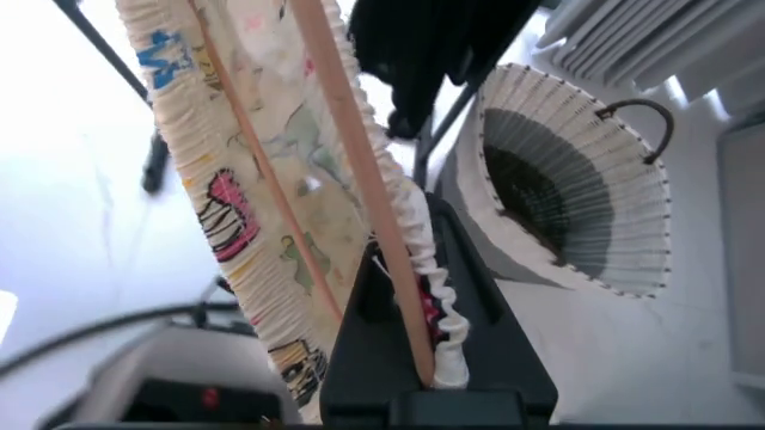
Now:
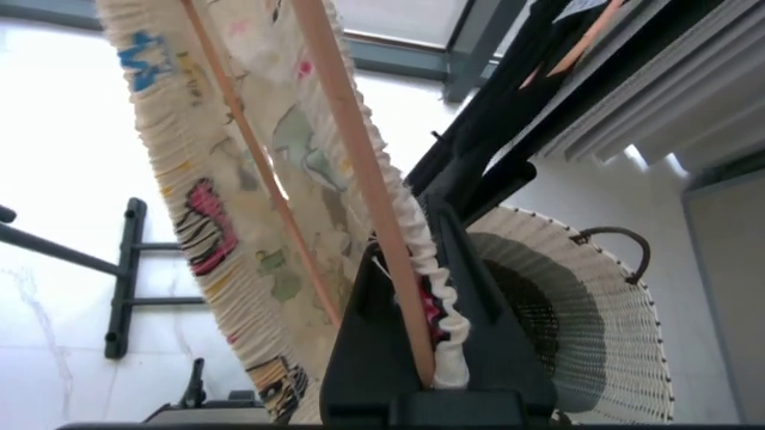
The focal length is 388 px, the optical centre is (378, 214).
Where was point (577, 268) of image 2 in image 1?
[597, 154]
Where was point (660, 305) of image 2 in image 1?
[673, 236]
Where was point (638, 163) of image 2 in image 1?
[678, 97]
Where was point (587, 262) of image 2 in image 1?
[607, 143]
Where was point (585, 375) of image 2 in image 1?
[586, 262]
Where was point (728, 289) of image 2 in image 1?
[746, 231]
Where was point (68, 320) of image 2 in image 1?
[113, 151]
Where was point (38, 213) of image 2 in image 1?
[94, 52]
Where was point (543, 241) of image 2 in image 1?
[568, 120]
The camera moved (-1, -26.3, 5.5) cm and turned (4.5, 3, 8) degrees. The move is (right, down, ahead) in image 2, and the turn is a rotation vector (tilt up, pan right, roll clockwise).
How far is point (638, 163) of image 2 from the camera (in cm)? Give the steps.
Same point in image 1: (678, 97)
Lens distortion: small
With the camera's turn undone = (678, 97) rotated by (-4.5, -3, -8) degrees = (625, 97)
Parallax in y = 97 − 163 = -66 px
Pixels from centre = 97 − 214 = -117 px
Depth = (focal length × move down − pixels from centre × move ahead) ÷ parallax = (388 × (-26.3) − (-117) × 5.5) ÷ (-66) = (-10204.4 − (-643.5)) ÷ (-66) = -9560.9 ÷ (-66) = 144.9 cm
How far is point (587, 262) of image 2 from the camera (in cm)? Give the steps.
Same point in image 1: (607, 143)
Lens distortion: small
With the camera's turn undone = (607, 143) rotated by (-4.5, -3, -8) degrees = (568, 147)
Parallax in y = 147 − 262 = -115 px
Pixels from centre = 147 − 214 = -67 px
Depth = (focal length × move down − pixels from centre × move ahead) ÷ parallax = (388 × (-26.3) − (-67) × 5.5) ÷ (-115) = (-10204.4 − (-368.5)) ÷ (-115) = -9835.9 ÷ (-115) = 85.5 cm
